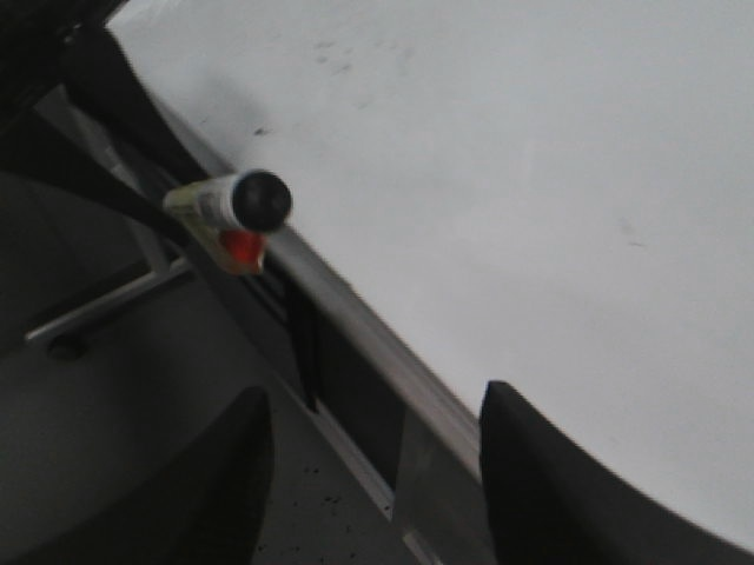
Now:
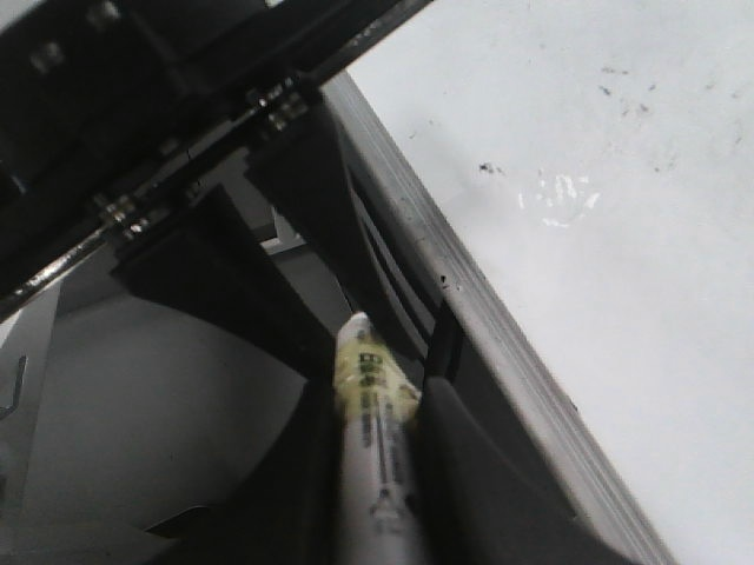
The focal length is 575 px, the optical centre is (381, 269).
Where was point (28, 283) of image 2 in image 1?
moved
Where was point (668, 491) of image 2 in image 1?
[404, 317]
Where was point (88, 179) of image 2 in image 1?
moved
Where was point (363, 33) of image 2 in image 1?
moved
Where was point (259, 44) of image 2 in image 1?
moved
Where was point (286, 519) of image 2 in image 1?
on the gripper
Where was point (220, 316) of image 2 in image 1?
moved
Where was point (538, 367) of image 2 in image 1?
[313, 262]
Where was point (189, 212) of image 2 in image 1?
moved
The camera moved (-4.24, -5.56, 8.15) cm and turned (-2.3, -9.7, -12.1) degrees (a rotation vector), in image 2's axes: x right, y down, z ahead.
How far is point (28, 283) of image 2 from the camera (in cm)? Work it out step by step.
In image 1: it moved, so can't triangulate
Depth by eye ≈ 14.5 cm
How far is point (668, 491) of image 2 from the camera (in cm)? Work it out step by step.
In image 1: (404, 317)
Lens distortion: small
With the camera's turn undone = (404, 317) rotated by (2.3, 9.7, 12.1) degrees = (494, 309)
Shift in y = 309 − 491 = -182 px
Pixels from centre = 309 − 269 = 40 px
Depth = (focal length × move down − pixels from centre × move ahead) ÷ shift = (575 × (-5.56) − 40 × 8.15) ÷ (-182) = (-3197 − 326) ÷ (-182) = -3523 ÷ (-182) = 19.4 cm
